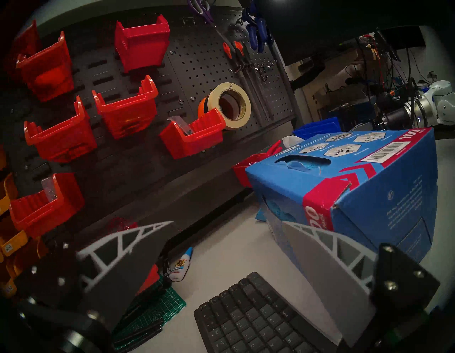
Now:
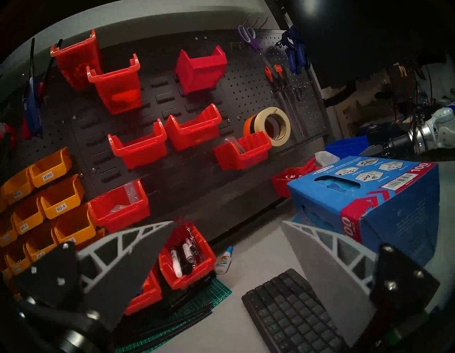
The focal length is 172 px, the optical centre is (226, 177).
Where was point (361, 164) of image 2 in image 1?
[331, 139]
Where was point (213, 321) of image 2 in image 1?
[159, 342]
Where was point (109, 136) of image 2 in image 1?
[26, 123]
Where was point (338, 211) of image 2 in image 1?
[300, 197]
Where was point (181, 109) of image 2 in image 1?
[121, 89]
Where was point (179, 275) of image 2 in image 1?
hidden
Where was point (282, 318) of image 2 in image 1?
[237, 341]
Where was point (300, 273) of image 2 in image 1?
[265, 276]
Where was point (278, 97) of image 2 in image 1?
[239, 76]
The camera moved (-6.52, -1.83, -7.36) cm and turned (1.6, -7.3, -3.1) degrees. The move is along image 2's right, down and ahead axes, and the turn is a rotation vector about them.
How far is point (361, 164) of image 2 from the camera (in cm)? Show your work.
In image 1: (331, 139)
Lens distortion: too large to triangulate
Depth by eye ≈ 32.5 cm
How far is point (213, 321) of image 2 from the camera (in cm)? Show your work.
In image 1: (159, 342)
Lens distortion: too large to triangulate
Depth by eye ≈ 31.9 cm
